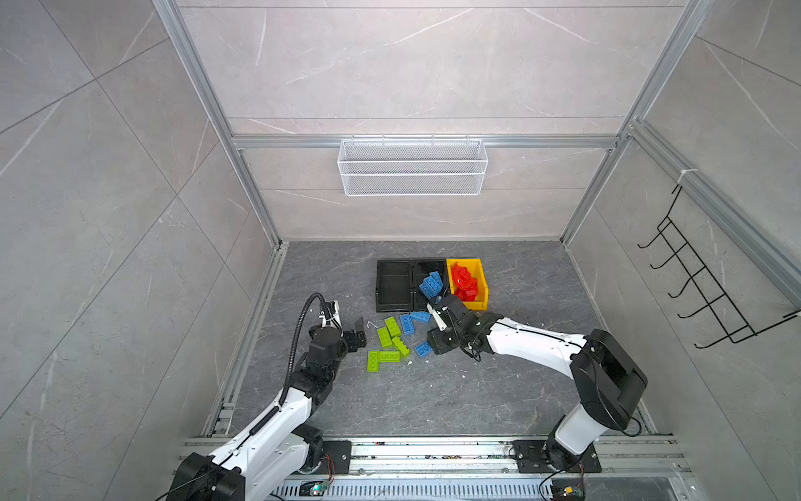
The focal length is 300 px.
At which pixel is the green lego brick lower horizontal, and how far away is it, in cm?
(383, 356), 91.4 cm
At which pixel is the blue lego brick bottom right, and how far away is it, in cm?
(435, 276), 108.5 cm
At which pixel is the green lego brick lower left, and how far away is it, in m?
(373, 356), 0.920 m
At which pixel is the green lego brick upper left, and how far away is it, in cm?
(386, 341), 93.5 cm
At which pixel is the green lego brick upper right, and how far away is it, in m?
(393, 328), 0.959 m
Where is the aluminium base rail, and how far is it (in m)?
(378, 465), 0.741 m
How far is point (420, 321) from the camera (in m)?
1.00
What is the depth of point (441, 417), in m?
0.81
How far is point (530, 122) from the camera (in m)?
0.91
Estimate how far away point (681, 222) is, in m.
0.76
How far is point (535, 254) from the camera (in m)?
1.19
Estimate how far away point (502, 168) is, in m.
1.03
